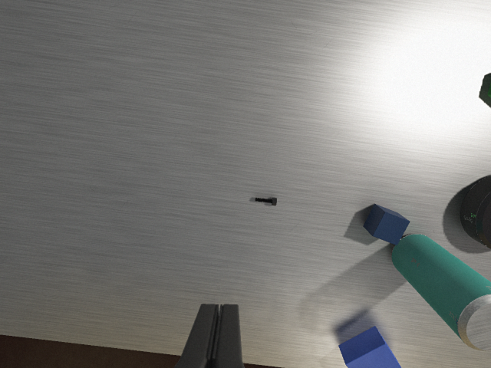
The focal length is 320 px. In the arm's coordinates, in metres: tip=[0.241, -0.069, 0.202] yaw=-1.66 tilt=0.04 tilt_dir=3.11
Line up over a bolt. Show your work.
Bolt: pixel (267, 200)
Going straight down, the gripper lands at: (239, 175)
Gap right in the picture: about 0.033 m
Gap up in the picture: about -0.028 m
Picture right, in the arm's axes = (cos(yaw), sin(yaw)) = (cos(-1.66), sin(-1.66)) = (-0.089, -0.996)
Picture up, in the arm's axes = (-sin(yaw), cos(yaw)) = (0.996, -0.089)
Move = gap right * picture right + gap up * picture up = 0.033 * (-0.089, -0.996) + (-0.028) * (0.996, -0.089) = (-0.031, -0.030) m
Goal = tip + move = (0.241, -0.069) + (-0.031, -0.030) = (0.210, -0.099) m
Length of the move = sqrt((-0.031)^2 + (-0.030)^2) = 0.043 m
Lined up before the move (within 0.02 m)? 0.043 >= 0.02, so no
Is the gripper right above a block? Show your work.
Block: pixel (386, 225)
Going straight down, the gripper lands at: (239, 175)
Gap right in the picture: about 0.161 m
Gap up in the picture: about -0.047 m
Picture right, in the arm's axes = (cos(yaw), sin(yaw)) = (cos(-1.66), sin(-1.66)) = (-0.089, -0.996)
Picture up, in the arm's axes = (-sin(yaw), cos(yaw)) = (0.996, -0.089)
Move = gap right * picture right + gap up * picture up = 0.161 * (-0.089, -0.996) + (-0.047) * (0.996, -0.089) = (-0.061, -0.156) m
Goal = tip + move = (0.241, -0.069) + (-0.061, -0.156) = (0.180, -0.225) m
Length of the move = sqrt((-0.061)^2 + (-0.156)^2) = 0.168 m
Lined up (within 0.02 m)? 0.168 >= 0.02, so no
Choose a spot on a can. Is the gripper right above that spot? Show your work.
Can: pixel (447, 287)
Going straight down, the gripper lands at: (239, 175)
Gap right in the picture: about 0.188 m
Gap up in the picture: about -0.079 m
Picture right, in the arm's axes = (cos(yaw), sin(yaw)) = (cos(-1.66), sin(-1.66)) = (-0.089, -0.996)
Picture up, in the arm's axes = (-sin(yaw), cos(yaw)) = (0.996, -0.089)
Move = gap right * picture right + gap up * picture up = 0.188 * (-0.089, -0.996) + (-0.079) * (0.996, -0.089) = (-0.095, -0.180) m
Goal = tip + move = (0.241, -0.069) + (-0.095, -0.180) = (0.146, -0.249) m
Length of the move = sqrt((-0.095)^2 + (-0.180)^2) = 0.204 m
Lined up (within 0.02 m)? 0.204 >= 0.02, so no
